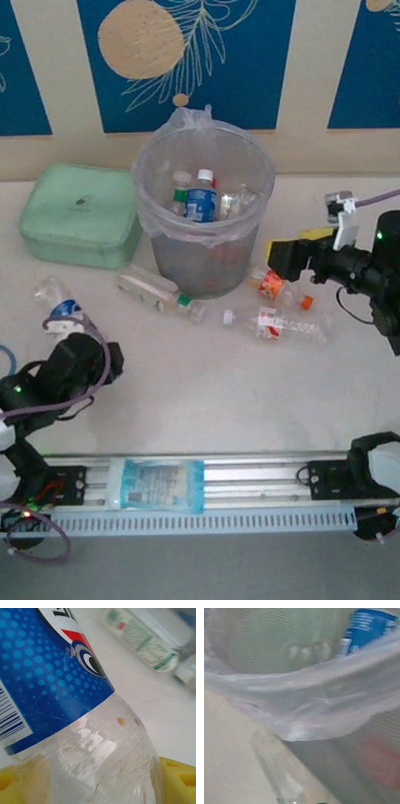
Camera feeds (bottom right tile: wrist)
Input: What distance is the surface at (213,622) from the camera at?
A) 307 millimeters
B) 687 millimeters
C) 459 millimeters
D) 1026 millimeters
Output: A) 307 millimeters
Input: Estimate the true distance between the surface at (213,622) and the surface at (226,754).
A) 336 millimeters
B) 665 millimeters
Output: A) 336 millimeters
Input: Tell me whether the surface at (226,754) is closer to the camera than the surface at (239,635).
A) No
B) Yes
Output: A) No
Input: Where along the depth axis is the surface at (354,785), counting from the camera?
A) 152 millimeters
B) 313 millimeters
C) 643 millimeters
Output: B) 313 millimeters
Input: Which is nearer to us in this shot, the surface at (378,615) or the surface at (333,684)?
A) the surface at (333,684)
B) the surface at (378,615)
Output: A) the surface at (333,684)
